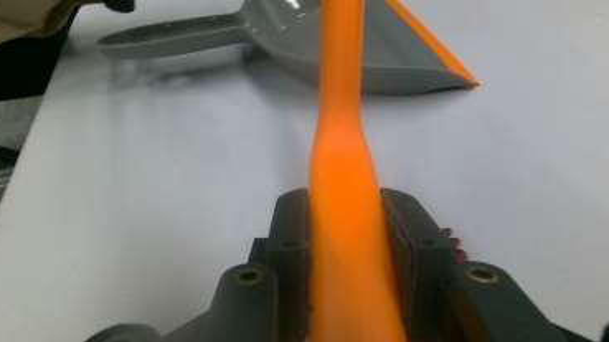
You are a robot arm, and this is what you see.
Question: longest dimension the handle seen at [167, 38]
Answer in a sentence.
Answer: The real-world length of the handle seen at [167, 38] comes to approximately 10.0 cm.

